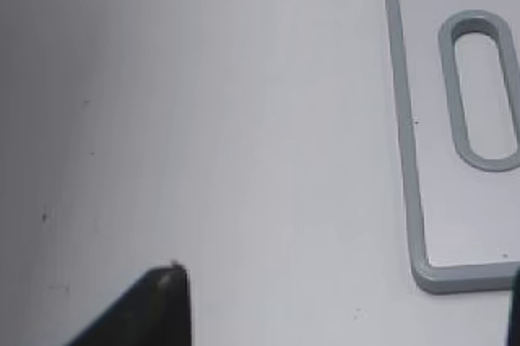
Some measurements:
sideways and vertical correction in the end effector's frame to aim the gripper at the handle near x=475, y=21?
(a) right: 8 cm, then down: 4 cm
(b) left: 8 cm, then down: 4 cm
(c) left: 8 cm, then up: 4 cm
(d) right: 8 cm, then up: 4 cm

a

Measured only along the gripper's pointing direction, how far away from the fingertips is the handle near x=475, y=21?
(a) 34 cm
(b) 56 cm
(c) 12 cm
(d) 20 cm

a

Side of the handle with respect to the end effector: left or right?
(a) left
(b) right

b

